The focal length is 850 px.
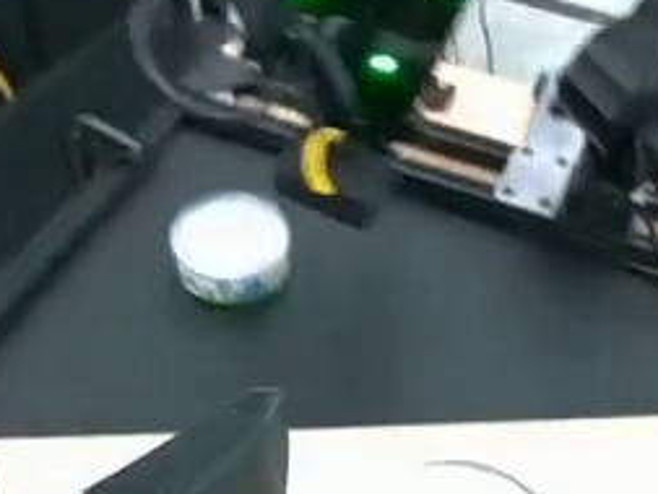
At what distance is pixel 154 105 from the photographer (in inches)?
29.80

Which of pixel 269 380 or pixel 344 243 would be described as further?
pixel 344 243

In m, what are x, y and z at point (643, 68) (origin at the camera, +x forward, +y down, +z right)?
(0.559, -0.121, 0.214)

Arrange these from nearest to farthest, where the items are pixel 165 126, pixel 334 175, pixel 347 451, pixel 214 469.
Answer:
pixel 214 469 < pixel 347 451 < pixel 334 175 < pixel 165 126

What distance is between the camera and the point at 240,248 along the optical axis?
2.039ft

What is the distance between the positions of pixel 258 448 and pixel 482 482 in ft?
0.747

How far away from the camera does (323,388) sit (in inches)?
22.77

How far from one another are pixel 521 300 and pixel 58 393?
1.099ft

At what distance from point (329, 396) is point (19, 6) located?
148.6 centimetres

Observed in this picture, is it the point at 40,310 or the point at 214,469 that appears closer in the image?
the point at 214,469

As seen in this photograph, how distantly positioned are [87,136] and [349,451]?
429 millimetres

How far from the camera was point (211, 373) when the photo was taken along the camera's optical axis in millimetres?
587

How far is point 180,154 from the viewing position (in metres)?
0.735

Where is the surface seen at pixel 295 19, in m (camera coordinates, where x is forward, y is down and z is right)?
(0.413, -0.108, -0.015)

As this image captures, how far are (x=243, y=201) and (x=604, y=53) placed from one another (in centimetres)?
28.4

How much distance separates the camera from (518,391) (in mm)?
575

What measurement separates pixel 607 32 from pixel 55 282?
0.436 metres

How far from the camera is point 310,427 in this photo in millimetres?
558

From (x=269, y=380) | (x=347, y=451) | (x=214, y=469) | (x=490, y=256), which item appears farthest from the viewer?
(x=490, y=256)

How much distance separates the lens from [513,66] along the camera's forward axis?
7.017 feet

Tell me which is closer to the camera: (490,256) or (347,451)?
(347,451)

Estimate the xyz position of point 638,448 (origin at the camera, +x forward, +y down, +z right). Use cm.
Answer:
(38.3, 9.5, 14.7)

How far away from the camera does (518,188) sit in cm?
68.4
